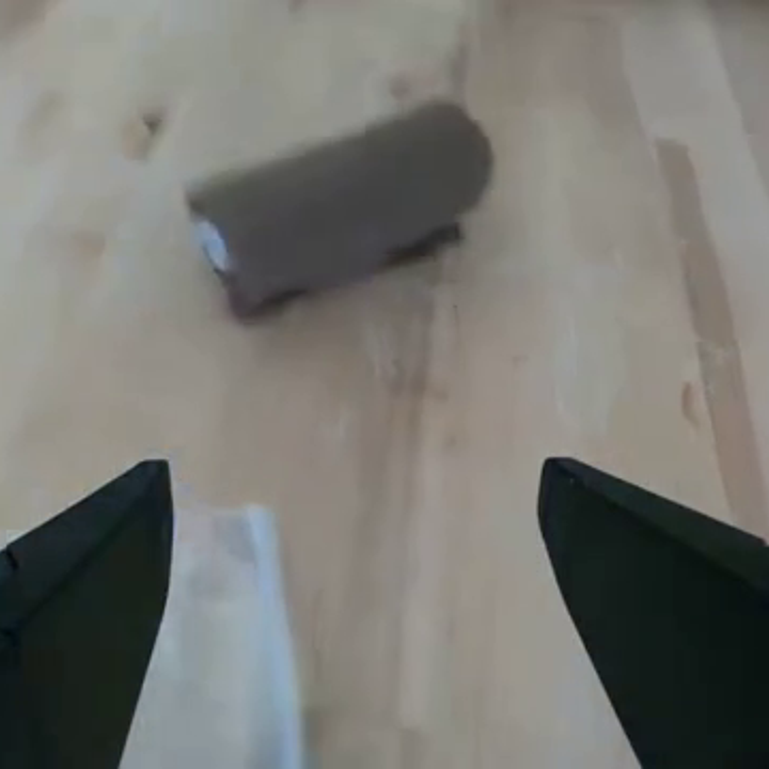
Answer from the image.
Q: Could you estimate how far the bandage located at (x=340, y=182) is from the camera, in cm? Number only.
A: 23.3
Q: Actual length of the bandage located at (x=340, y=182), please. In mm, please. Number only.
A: 109
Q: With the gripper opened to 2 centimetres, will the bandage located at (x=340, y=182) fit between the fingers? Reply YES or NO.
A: NO
